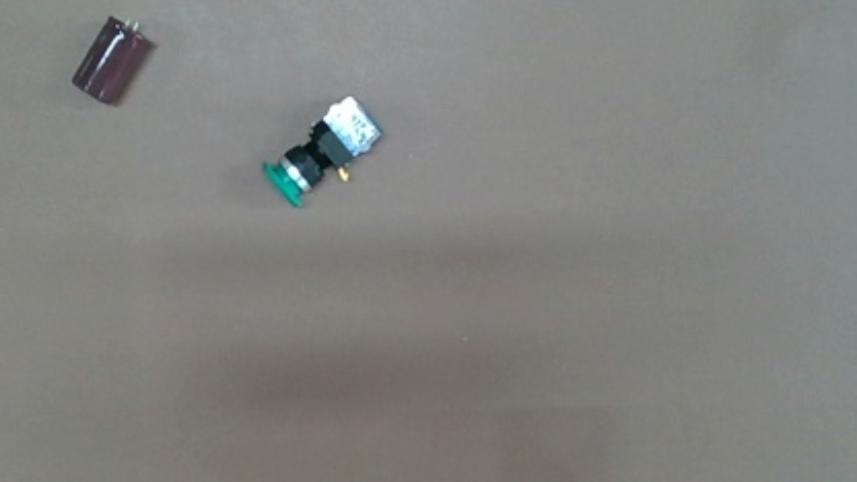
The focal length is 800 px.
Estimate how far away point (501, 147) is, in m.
0.55
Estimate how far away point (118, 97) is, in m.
0.54
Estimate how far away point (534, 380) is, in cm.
57.5
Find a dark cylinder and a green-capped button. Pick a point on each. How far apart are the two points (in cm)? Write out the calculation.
Dark cylinder: pixel (112, 60), depth: about 52.3 cm
Green-capped button: pixel (320, 155), depth: about 53.1 cm
Gap across the image: about 15.0 cm
Depth gap = 53.1 - 52.3 = 0.8 cm
Straight-line distance = sqrt(gap across the image^2 + depth gap^2) = sqrt(15.0^2 + 0.8^2) = 15.0 cm
